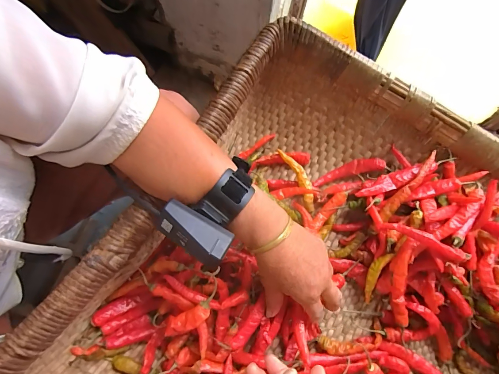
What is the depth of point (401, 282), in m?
0.342
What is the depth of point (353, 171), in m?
0.429
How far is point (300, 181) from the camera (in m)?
0.417
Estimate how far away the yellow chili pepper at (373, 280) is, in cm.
37.1
